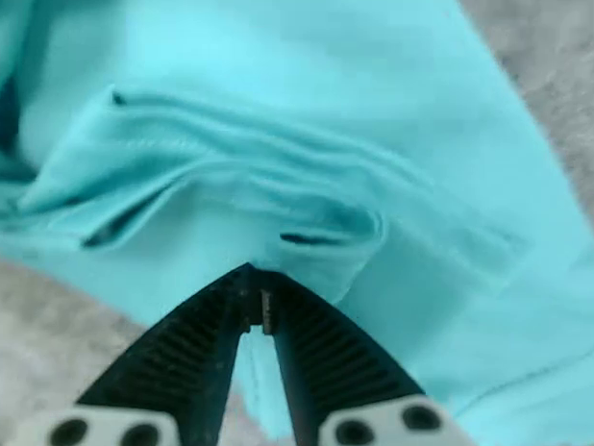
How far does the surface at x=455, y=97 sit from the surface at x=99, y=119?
8.3 cm
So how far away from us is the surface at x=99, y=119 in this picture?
10.3 cm
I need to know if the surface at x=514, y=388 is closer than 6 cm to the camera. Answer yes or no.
No
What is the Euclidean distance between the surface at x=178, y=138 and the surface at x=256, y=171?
2.1 cm
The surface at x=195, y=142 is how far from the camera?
10.7 cm
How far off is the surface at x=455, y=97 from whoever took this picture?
10.0 cm
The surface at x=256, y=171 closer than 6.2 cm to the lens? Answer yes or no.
No
